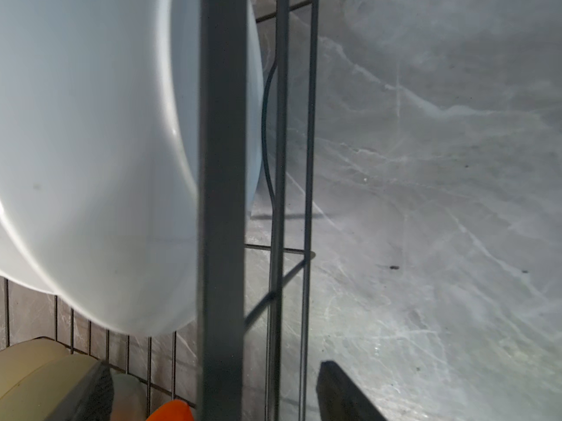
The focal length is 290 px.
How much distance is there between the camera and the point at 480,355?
171mm

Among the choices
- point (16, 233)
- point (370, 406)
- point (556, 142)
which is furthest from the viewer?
point (556, 142)

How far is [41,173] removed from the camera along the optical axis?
0.054m

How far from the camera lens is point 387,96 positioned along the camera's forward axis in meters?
0.182

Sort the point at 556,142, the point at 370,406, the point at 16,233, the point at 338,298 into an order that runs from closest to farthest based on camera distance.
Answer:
the point at 16,233
the point at 370,406
the point at 556,142
the point at 338,298

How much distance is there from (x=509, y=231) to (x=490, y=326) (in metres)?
0.045

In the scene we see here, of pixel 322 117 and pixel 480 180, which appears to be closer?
pixel 480 180

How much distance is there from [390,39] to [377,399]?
7.64 inches

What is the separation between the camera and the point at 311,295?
198 mm

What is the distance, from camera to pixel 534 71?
162mm

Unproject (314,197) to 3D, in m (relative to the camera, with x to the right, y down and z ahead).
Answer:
(0.019, -0.008, 0.196)

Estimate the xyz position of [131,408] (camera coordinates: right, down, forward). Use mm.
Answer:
(-118, 148, 213)

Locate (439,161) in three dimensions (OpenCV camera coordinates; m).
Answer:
(0.080, -0.024, 0.174)

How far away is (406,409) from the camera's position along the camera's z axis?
18.2cm

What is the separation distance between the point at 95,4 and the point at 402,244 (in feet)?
0.567

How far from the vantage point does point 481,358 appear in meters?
0.170

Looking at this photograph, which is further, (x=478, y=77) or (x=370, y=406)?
(x=478, y=77)

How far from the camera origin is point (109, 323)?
0.250 ft

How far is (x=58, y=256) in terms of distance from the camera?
2.37 inches

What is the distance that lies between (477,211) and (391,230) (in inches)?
1.51

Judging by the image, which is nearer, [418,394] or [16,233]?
[16,233]

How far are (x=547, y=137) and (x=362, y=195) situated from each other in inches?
3.11

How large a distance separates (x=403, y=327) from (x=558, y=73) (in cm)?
13.2
